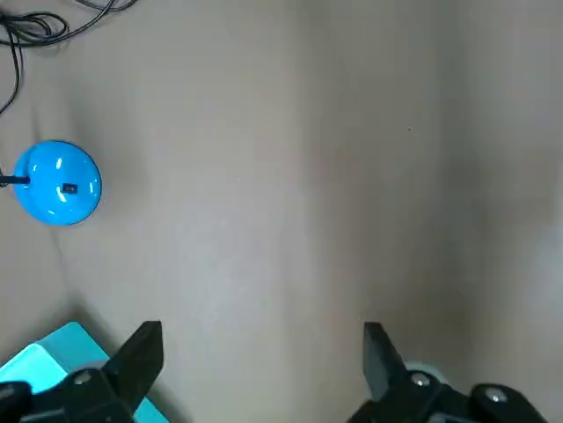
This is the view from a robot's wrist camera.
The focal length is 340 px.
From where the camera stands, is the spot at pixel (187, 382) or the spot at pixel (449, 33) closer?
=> the spot at pixel (449, 33)
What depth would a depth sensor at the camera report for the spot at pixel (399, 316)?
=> 24.2 inches
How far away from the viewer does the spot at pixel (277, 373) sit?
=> 24.7 inches
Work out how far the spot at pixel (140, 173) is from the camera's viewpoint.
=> 22.6 inches
